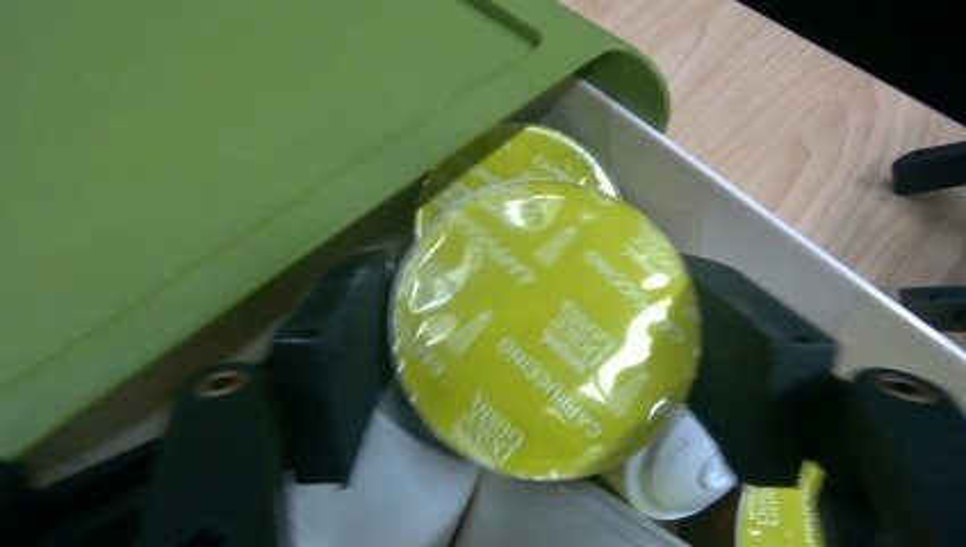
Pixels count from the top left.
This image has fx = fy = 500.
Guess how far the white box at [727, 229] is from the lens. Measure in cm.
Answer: 11.2 cm.
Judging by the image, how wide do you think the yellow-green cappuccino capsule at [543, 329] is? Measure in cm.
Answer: 5.1 cm.
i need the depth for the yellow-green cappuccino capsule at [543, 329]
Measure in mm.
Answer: 79 mm.
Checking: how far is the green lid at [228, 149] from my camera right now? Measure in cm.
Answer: 9.1 cm.
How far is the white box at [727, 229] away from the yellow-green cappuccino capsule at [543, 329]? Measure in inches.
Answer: 2.4 in.
